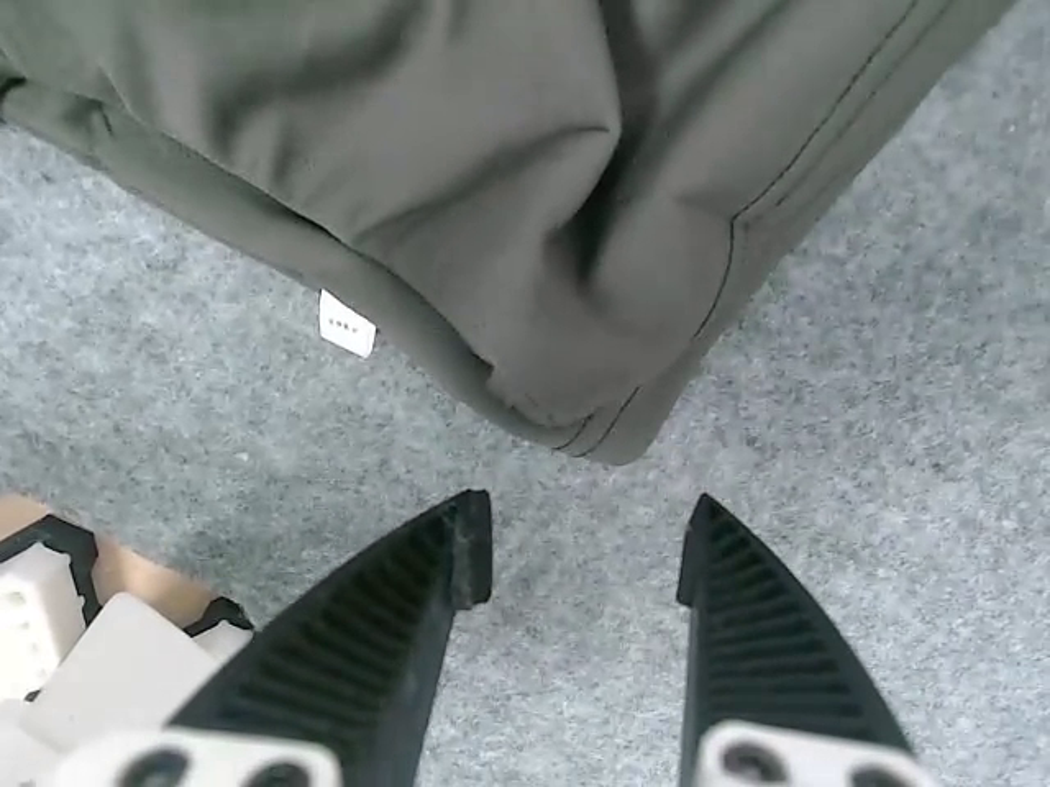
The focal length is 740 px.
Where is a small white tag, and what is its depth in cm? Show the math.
Position in the image: (345, 325)
Edges: (318, 310), (373, 349)
Size in pixels = √((373 - 318)² + (349 - 310)²) = 67 px
True size ≈ 1.7 cm
Depth = focal length × true size / size in pixels = 740 × 1.7 / 67 = 18.8 cm
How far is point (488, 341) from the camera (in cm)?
17.7
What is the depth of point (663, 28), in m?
0.166
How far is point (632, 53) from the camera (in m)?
0.168
